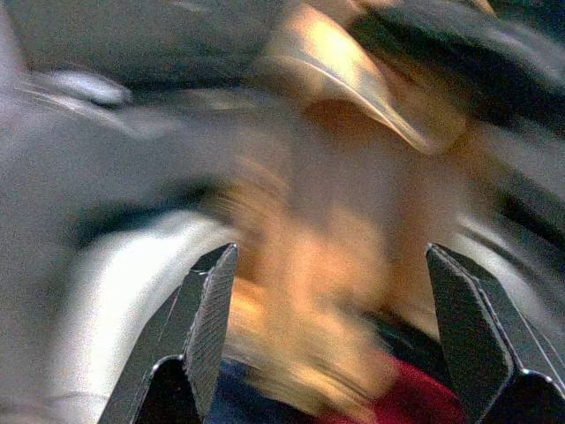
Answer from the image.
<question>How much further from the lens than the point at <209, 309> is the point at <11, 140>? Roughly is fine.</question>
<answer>141 millimetres</answer>
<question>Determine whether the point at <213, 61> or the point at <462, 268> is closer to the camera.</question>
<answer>The point at <462, 268></answer>
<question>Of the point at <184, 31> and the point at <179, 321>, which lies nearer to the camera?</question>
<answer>The point at <179, 321></answer>
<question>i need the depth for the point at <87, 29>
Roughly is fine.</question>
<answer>266 millimetres</answer>
